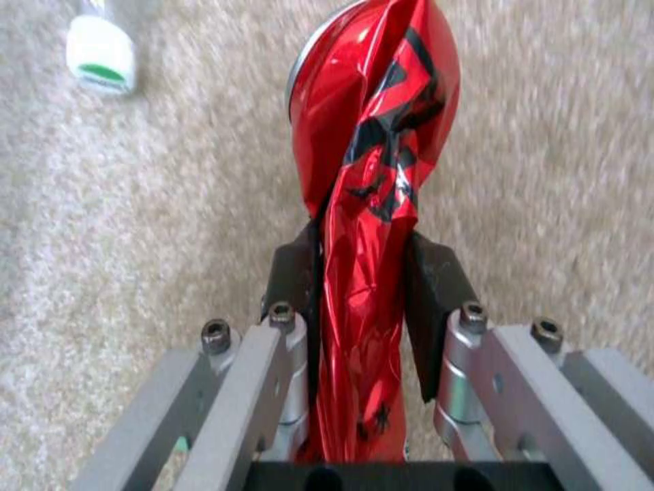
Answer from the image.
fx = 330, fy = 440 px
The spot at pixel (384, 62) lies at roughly 10.0 cm from the camera.
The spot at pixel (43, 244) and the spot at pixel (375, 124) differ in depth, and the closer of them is the spot at pixel (375, 124).
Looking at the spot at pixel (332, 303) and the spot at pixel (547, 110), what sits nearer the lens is the spot at pixel (332, 303).
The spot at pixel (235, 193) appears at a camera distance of 17.3 cm.
